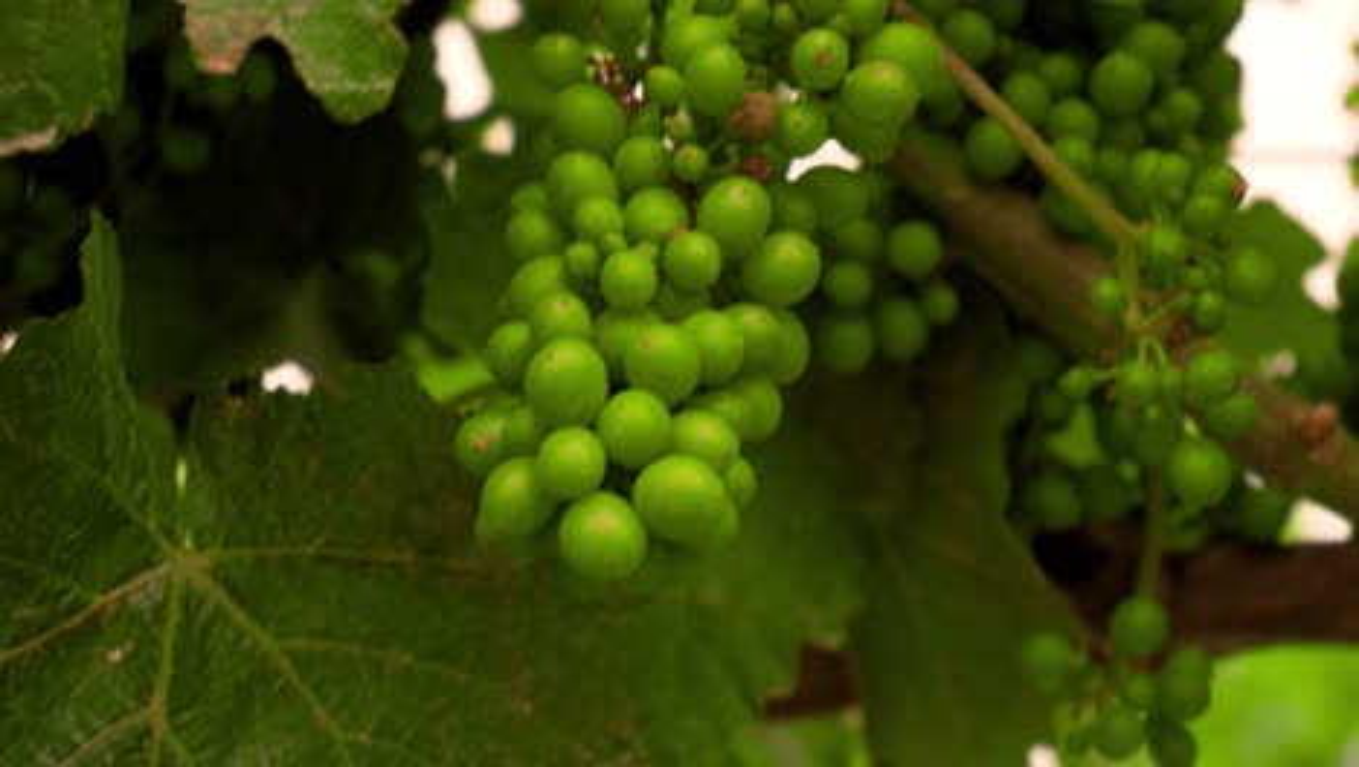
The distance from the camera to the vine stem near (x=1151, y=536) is 508 mm.
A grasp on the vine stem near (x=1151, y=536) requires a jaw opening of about 3 mm.
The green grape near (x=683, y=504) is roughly 14 mm across.
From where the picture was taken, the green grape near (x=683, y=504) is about 388 mm away.
